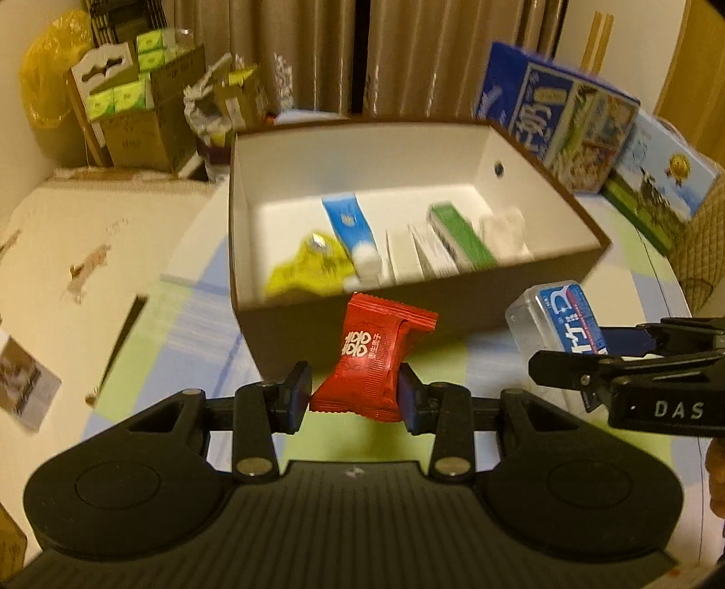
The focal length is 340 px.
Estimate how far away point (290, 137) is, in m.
0.36
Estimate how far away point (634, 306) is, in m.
0.37
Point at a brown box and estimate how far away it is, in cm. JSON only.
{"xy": [154, 140], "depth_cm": 89.2}
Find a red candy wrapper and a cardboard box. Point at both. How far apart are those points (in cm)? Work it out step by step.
Red candy wrapper: at (381, 330), depth: about 15.5 cm
Cardboard box: at (572, 119), depth: about 39.1 cm
Difference in the image plane: about 42.4 cm
Depth difference = 39.1 - 15.5 = 23.6 cm
Distance = sqrt(difference in the image plane^2 + depth difference^2) = sqrt(42.4^2 + 23.6^2) = 48.5 cm
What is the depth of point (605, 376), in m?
0.12
